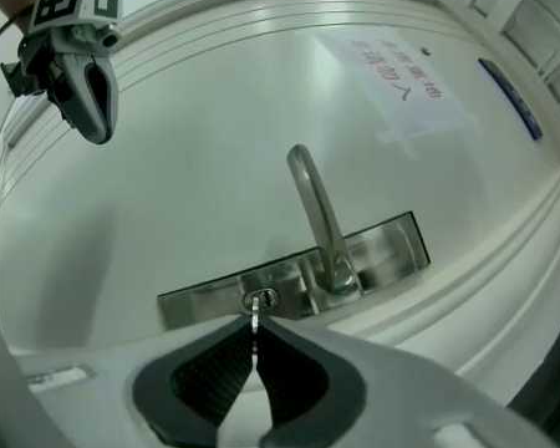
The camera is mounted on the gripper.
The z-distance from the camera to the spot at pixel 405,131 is 24.1 centimeters.
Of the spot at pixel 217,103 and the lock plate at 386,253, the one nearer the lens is the lock plate at 386,253.
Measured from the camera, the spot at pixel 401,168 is 23.0 centimeters away.
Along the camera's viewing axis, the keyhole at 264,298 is 19.3 centimeters out.
